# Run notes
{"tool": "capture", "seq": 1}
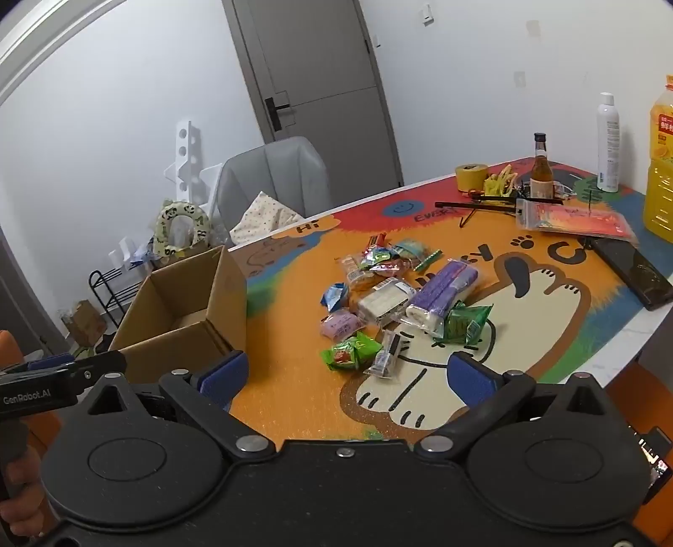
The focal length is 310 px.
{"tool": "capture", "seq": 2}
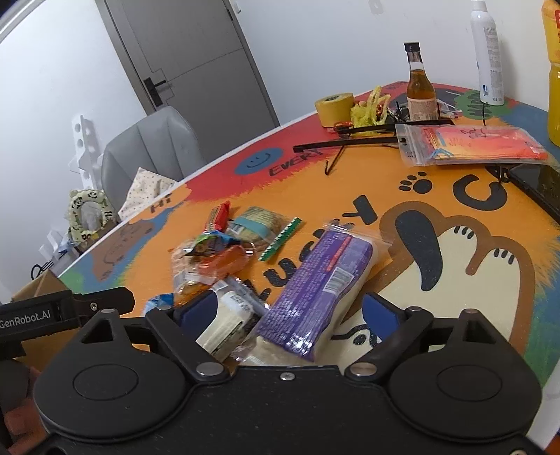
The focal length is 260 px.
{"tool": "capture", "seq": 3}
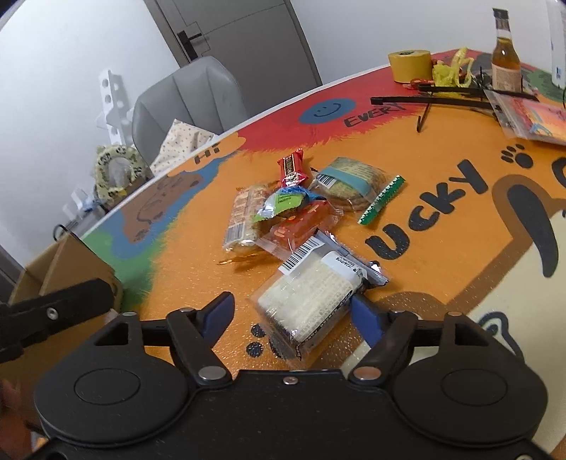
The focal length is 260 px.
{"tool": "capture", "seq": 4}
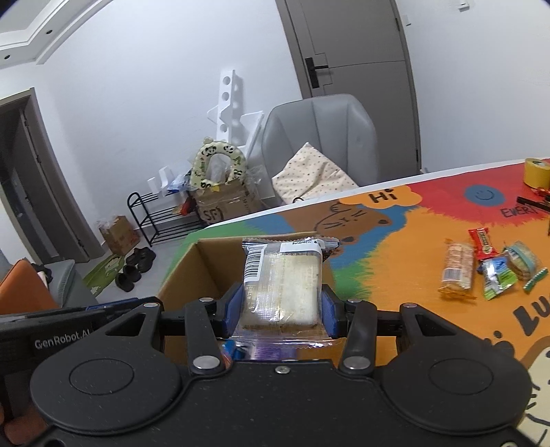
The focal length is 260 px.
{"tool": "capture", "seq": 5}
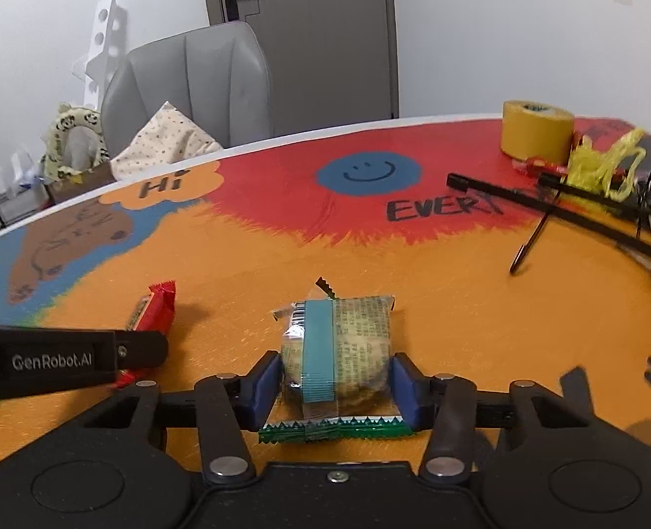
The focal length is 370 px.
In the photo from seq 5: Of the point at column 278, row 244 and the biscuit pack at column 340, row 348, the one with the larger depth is the point at column 278, row 244.
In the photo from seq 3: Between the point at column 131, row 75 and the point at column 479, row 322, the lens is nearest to the point at column 479, row 322.
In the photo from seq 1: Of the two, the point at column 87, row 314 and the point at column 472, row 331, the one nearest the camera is the point at column 472, row 331.
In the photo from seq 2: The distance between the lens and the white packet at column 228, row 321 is 7.5 inches.
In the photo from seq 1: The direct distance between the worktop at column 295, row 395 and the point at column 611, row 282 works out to 17.0 inches.
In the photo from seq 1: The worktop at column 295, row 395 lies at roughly 12.6 inches from the camera.
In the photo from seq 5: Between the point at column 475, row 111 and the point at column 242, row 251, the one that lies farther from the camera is the point at column 475, row 111.
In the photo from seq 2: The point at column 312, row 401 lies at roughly 1.9 inches from the camera.
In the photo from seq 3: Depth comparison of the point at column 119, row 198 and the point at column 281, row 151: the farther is the point at column 119, row 198.
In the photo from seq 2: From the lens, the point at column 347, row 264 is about 7.2 inches away.
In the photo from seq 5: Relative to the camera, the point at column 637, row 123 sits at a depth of 18.5 inches.
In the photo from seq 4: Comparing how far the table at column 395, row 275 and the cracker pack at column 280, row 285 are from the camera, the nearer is the cracker pack.
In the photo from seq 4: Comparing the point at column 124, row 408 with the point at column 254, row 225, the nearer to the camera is the point at column 124, row 408.
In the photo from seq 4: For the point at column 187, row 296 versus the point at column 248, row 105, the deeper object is the point at column 248, row 105.
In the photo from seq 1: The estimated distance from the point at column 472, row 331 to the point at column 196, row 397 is 11.1 inches.
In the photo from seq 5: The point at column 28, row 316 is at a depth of 8.9 inches.
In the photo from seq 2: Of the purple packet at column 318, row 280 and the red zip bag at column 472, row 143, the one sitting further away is the red zip bag.
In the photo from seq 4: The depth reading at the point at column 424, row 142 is 66.3 inches.
